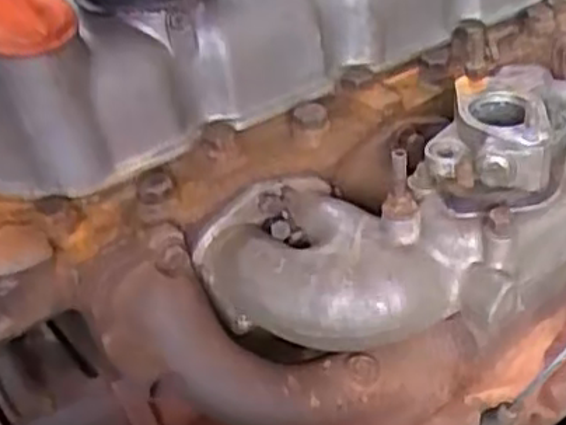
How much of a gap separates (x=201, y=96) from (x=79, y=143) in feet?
0.253

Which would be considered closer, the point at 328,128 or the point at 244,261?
the point at 244,261

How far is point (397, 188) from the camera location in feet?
1.440

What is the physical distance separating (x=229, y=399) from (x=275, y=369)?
31mm

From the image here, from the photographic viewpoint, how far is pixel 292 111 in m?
0.519

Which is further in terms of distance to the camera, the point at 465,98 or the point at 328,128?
the point at 328,128

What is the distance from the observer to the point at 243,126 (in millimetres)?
523

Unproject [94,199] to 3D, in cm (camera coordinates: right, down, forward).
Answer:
(-10.4, -0.6, 48.6)

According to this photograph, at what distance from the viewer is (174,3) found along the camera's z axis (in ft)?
1.477

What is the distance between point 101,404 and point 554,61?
0.400 metres

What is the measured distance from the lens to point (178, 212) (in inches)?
18.89

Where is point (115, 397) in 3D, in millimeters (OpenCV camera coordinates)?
(-96, 108, 491)

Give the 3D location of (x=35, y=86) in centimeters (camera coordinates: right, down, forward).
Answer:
(-12.4, -6.4, 44.7)

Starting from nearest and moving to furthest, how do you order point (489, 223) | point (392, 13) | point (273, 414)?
point (489, 223), point (273, 414), point (392, 13)

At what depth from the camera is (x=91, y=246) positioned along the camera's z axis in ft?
1.533

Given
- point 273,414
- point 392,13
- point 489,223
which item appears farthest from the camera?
point 392,13

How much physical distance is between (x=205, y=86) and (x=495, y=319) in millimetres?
220

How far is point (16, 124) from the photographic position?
46.3cm

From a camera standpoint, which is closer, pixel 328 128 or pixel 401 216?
pixel 401 216

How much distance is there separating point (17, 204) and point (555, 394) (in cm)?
59.2

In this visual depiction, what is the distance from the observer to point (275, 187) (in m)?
0.494

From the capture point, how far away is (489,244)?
1.415 feet

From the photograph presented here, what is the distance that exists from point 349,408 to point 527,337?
12.4cm
